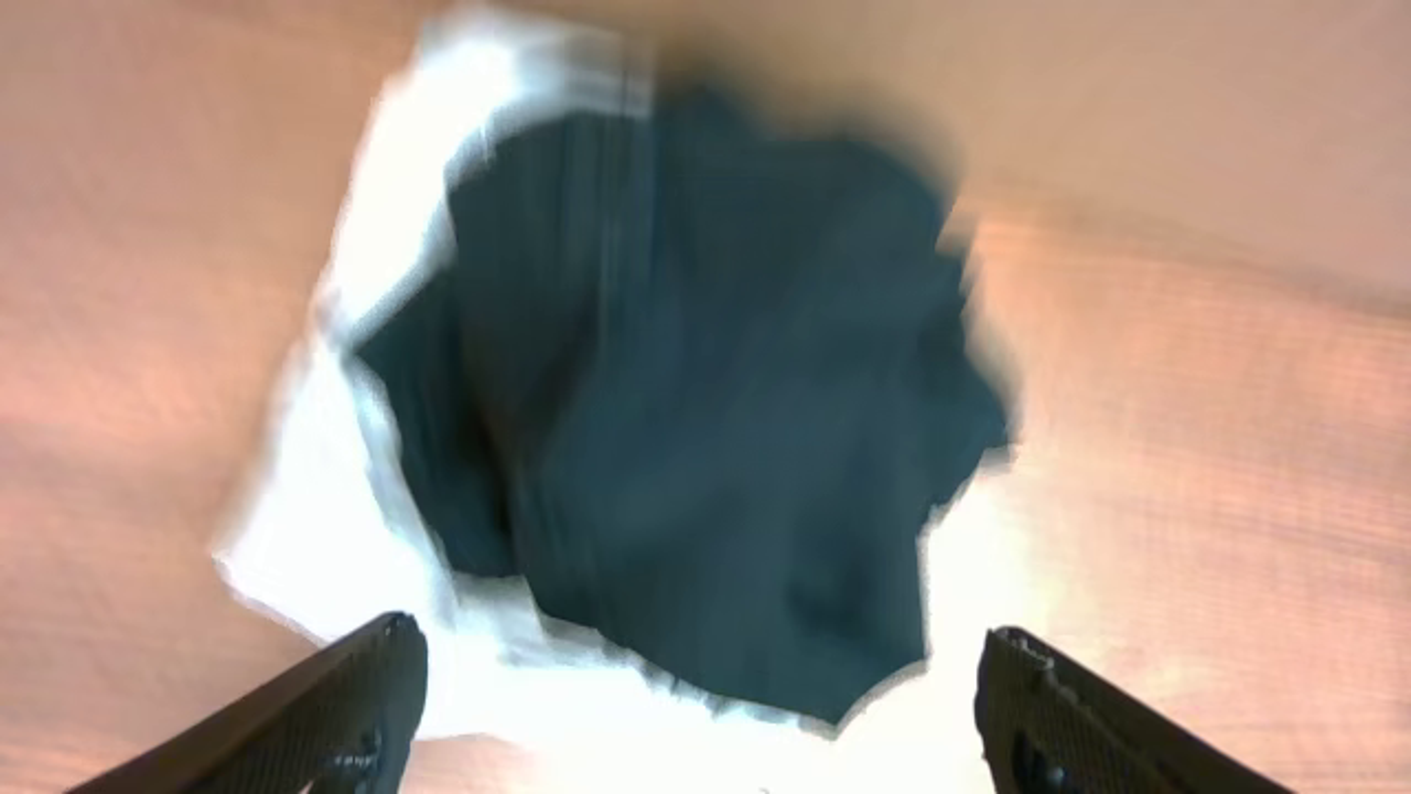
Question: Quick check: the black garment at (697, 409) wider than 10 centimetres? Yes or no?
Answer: Yes

